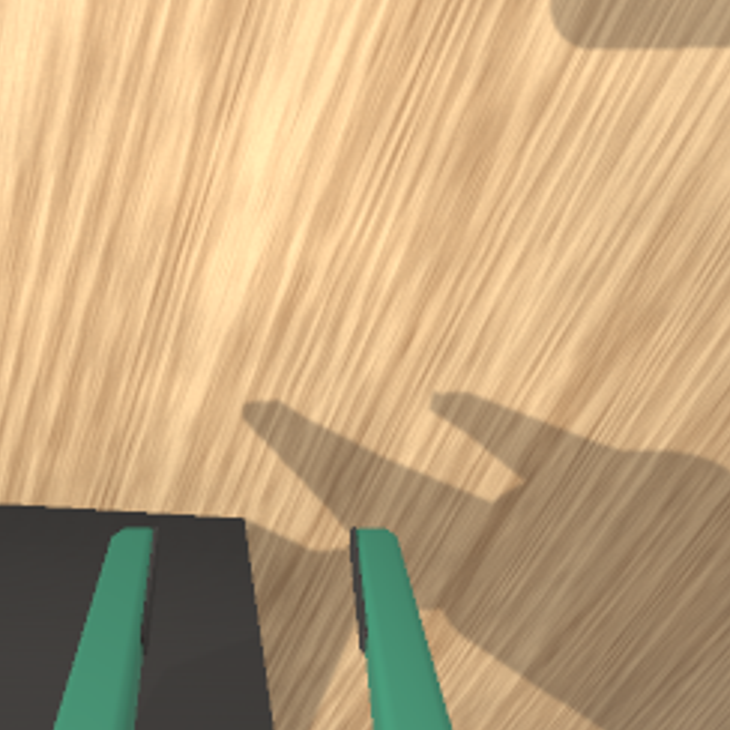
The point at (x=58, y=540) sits 0.189 m from the camera.
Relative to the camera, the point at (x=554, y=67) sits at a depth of 0.157 m.
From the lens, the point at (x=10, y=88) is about 0.136 m away.
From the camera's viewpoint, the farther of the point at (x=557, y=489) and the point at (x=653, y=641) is the point at (x=653, y=641).
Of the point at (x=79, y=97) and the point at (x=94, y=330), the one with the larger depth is the point at (x=94, y=330).
